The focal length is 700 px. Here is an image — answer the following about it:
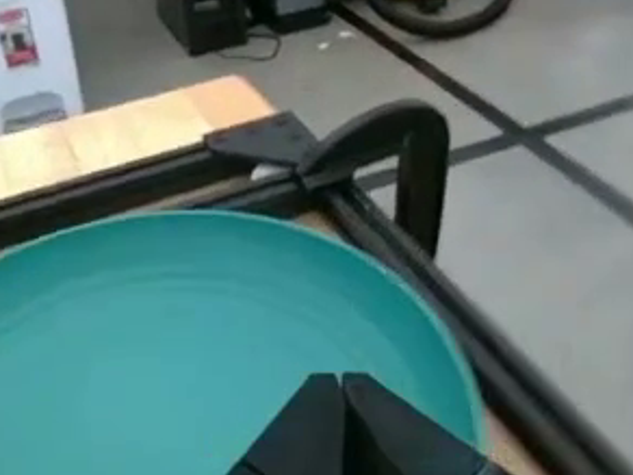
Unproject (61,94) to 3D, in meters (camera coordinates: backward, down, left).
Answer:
(-2.128, -0.436, 0.781)

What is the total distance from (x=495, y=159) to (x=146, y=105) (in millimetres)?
1667

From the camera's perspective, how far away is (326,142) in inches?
15.52

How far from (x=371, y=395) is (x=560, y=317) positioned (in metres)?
1.562

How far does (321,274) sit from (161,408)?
92mm

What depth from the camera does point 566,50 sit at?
256.2cm

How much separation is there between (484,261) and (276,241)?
1.442m

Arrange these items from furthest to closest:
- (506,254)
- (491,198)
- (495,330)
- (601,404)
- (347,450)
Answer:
(491,198) > (506,254) > (601,404) > (495,330) > (347,450)

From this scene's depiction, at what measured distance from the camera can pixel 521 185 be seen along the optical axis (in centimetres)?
194.5

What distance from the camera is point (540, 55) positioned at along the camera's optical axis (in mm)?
2540

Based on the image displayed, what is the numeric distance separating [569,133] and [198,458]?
2.067m

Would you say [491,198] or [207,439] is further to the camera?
[491,198]

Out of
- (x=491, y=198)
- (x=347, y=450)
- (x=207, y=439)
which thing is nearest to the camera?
(x=347, y=450)

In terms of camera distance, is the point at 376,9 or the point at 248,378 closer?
the point at 248,378

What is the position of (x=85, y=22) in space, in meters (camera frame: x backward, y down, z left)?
(-2.903, -0.884, 0.959)

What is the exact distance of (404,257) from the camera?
350 millimetres

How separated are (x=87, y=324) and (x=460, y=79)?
227.0 cm

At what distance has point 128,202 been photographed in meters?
0.402

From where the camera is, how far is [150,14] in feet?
9.701

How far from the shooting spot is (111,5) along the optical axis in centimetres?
303.3

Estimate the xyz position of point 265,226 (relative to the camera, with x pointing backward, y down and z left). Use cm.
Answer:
(-33.3, -0.5, 2.5)

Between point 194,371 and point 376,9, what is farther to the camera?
point 376,9

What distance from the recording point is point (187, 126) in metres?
0.484
